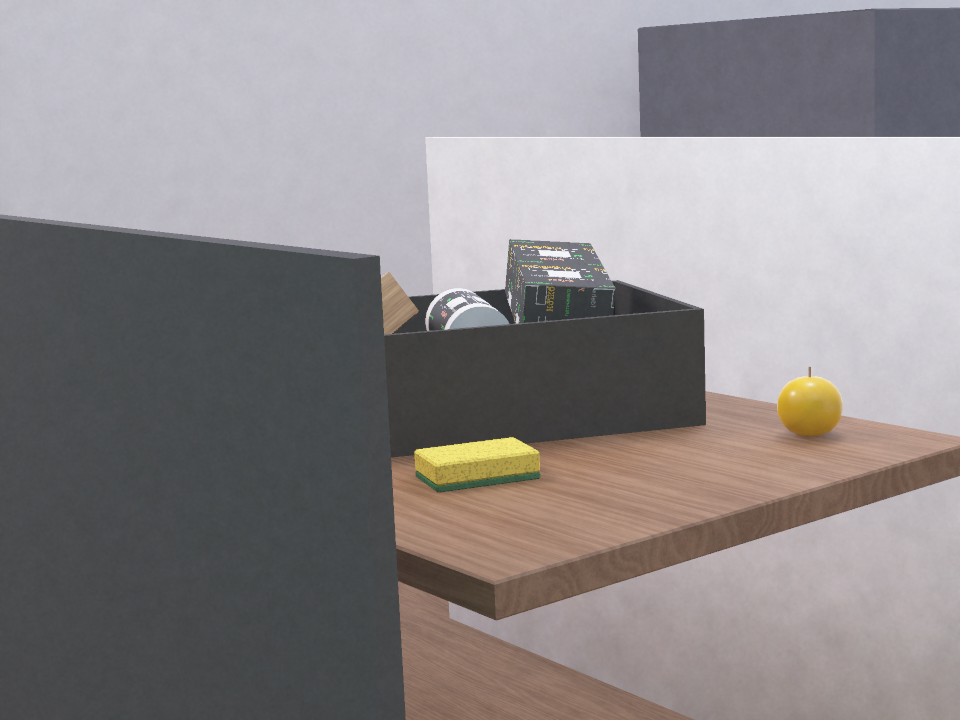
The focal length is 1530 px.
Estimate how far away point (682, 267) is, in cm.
221.6
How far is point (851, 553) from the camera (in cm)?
204.1
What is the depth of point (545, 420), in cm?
151.8
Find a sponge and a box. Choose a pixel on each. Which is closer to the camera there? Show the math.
Sponge: pixel (477, 464), depth ≈ 135.6 cm
Box: pixel (556, 281), depth ≈ 156.1 cm
Depths: 135.6 < 156.1
Answer: sponge
